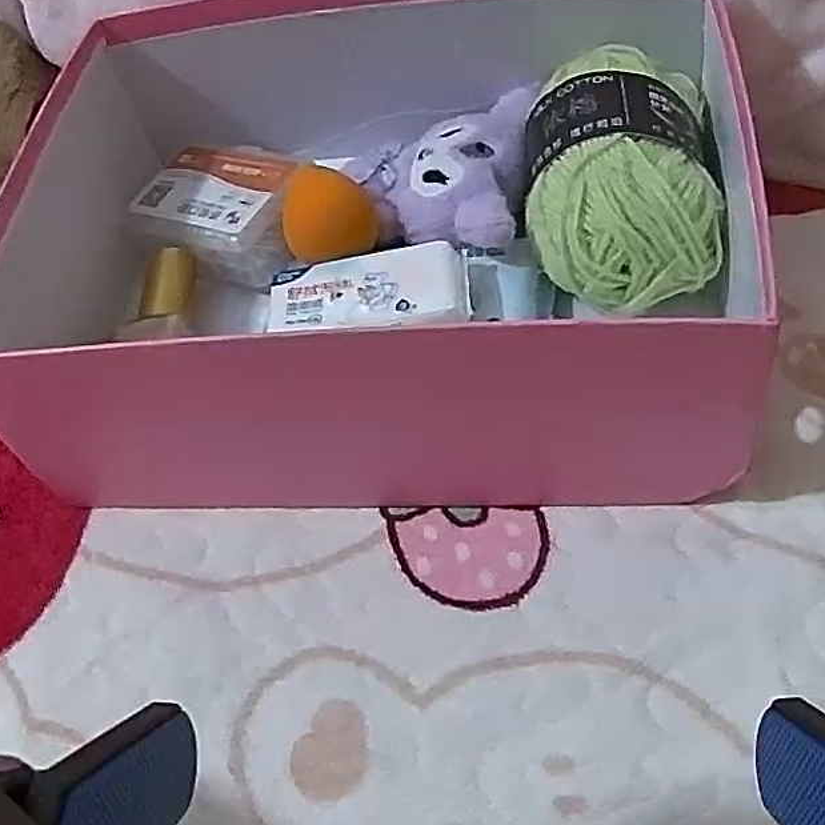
**Question:** Does the orange teardrop makeup sponge measure wider than 8.5 cm?
a. No
b. Yes
**Answer:** a

**Question:** Locate the orange teardrop makeup sponge first; is the pink box seen at 489,413 on its left or right side in the image?
a. right
b. left
**Answer:** a

**Question:** which way does the orange teardrop makeup sponge move in the image to get to the pink box seen at 489,413, up or down?
a. down
b. up
**Answer:** a

